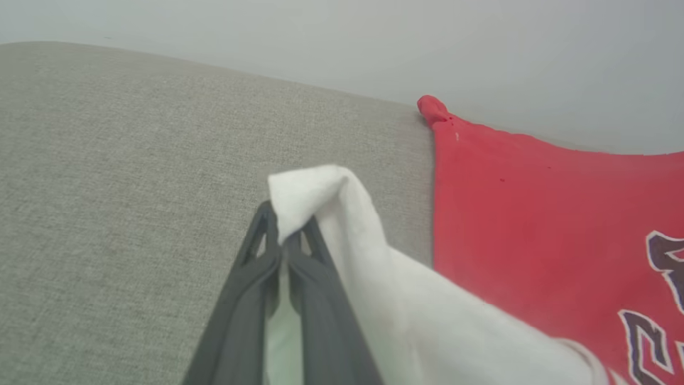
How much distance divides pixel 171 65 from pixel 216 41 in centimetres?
19.8

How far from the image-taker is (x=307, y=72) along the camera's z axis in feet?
1.785

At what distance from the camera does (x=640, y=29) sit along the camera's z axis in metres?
0.508

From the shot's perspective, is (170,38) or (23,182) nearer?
(23,182)

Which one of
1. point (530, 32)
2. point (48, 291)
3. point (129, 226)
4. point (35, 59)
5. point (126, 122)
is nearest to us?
point (48, 291)

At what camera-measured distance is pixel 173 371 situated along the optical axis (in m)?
0.129

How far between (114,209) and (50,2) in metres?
0.545

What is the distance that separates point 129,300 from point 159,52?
0.514 m

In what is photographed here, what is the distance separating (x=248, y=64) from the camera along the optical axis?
538 millimetres

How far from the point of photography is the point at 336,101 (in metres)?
0.361

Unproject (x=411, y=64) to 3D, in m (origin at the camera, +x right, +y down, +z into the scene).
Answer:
(0.104, -0.193, 0.538)

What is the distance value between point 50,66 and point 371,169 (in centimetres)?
30.5

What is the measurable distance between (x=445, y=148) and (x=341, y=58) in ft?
0.950

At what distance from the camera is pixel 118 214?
0.574 feet

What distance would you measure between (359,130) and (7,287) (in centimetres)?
25.5

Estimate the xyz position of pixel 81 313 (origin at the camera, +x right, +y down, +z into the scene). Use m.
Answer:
(-0.109, 0.051, 0.134)

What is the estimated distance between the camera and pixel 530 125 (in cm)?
60.4

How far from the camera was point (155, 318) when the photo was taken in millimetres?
141

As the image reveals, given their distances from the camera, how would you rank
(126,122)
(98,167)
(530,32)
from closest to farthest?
(98,167) → (126,122) → (530,32)

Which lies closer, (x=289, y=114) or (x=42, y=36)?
(x=289, y=114)

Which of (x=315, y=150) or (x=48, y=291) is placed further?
(x=315, y=150)

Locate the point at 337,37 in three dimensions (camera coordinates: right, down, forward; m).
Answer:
(-0.008, -0.229, 0.512)

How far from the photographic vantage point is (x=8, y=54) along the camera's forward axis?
0.292 metres
